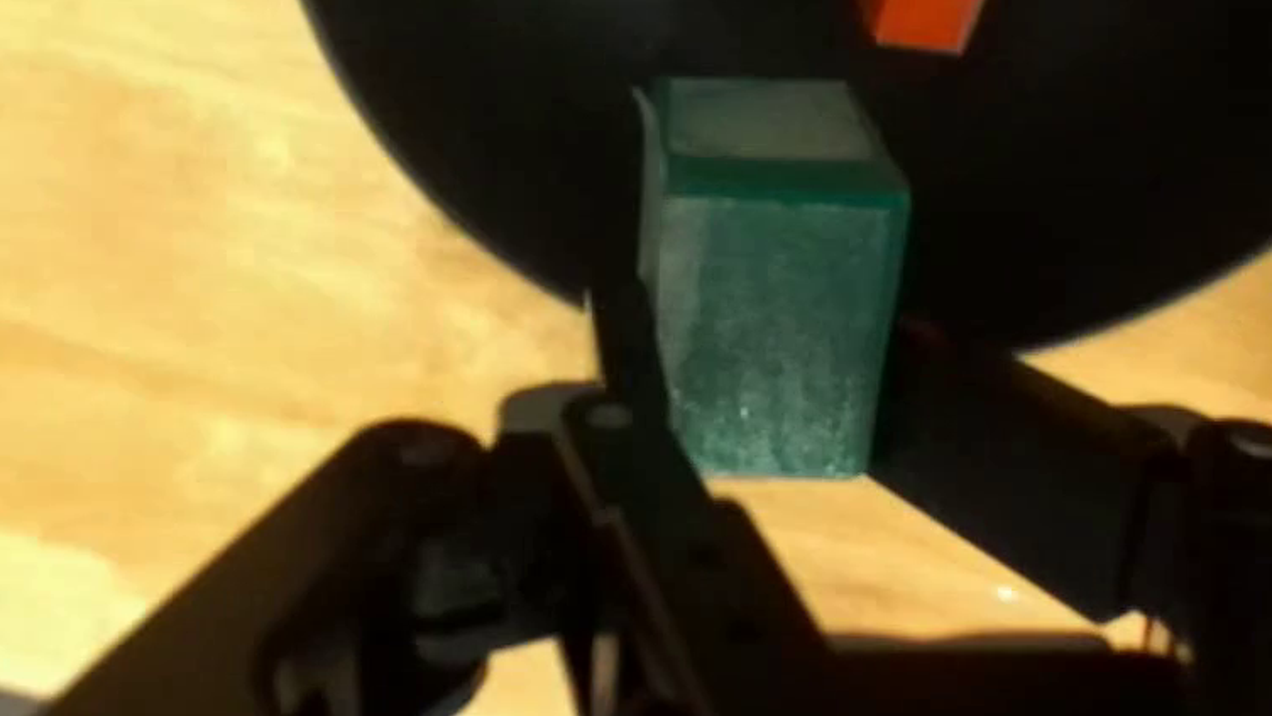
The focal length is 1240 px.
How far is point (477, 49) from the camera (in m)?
0.215
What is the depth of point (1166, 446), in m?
0.122
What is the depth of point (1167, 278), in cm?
19.2
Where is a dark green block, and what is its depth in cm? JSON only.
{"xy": [775, 322], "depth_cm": 15.1}
